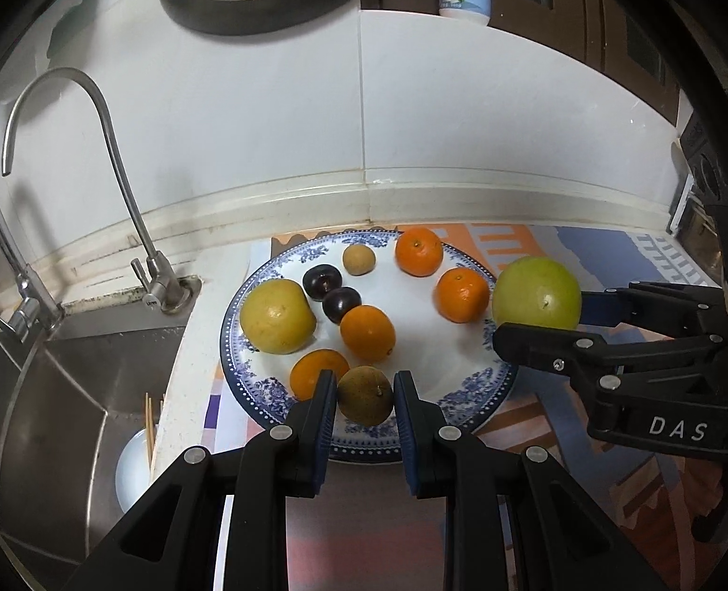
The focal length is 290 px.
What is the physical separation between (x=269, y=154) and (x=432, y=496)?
315mm

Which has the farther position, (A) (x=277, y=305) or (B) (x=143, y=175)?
(B) (x=143, y=175)

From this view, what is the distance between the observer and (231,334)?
191mm

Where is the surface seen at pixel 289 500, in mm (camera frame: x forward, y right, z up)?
(121, -39, -107)

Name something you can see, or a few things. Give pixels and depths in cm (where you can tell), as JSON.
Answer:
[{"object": "small brown-green fruit", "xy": [366, 396], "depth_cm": 11.5}, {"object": "small brown fruit", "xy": [359, 260], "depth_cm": 24.0}, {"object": "white bowl", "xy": [133, 471]}, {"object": "large green fruit", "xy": [536, 293], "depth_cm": 11.6}, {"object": "white tiled wall", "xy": [415, 127], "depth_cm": 27.1}, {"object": "yellow pear", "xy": [277, 316], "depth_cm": 16.6}]

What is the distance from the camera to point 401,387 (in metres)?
0.105

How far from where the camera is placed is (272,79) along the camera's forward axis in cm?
21.5

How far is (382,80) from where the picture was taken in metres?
0.233

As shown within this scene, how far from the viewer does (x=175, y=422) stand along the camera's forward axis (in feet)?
0.498

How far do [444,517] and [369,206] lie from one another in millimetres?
297

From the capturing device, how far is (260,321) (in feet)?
0.542

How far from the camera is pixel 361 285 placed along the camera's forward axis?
24.2 cm

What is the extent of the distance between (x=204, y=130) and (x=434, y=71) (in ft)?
0.809

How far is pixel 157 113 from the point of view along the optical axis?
0.672ft

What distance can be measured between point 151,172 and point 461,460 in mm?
380

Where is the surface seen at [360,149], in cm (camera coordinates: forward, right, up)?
(28.4, -0.4, 15.7)

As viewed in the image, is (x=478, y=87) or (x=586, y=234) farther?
(x=586, y=234)

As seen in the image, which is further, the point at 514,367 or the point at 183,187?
the point at 183,187
